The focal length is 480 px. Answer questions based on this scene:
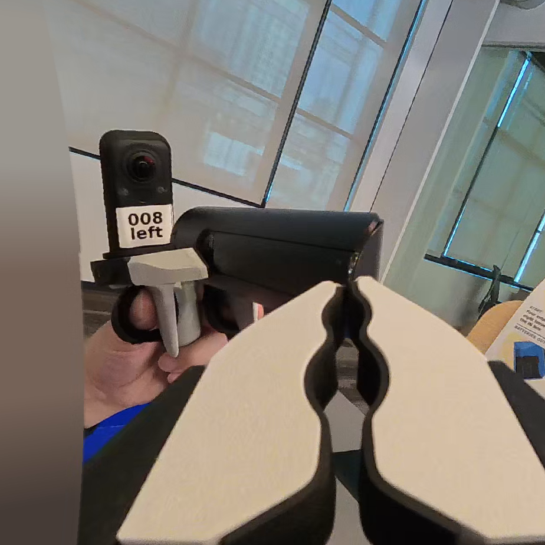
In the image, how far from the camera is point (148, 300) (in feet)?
0.938

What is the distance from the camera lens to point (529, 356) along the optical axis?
1.741 feet

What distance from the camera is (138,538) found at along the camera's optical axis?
6.5 centimetres

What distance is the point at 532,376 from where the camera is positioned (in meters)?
0.516

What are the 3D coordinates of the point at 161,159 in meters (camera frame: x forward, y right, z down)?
(0.363, -0.075, -0.076)

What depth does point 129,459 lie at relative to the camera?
0.078 meters

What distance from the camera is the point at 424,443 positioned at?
0.239 ft

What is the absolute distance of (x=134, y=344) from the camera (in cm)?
31.2

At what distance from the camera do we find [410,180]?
358.1cm

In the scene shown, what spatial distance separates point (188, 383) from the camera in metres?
0.094
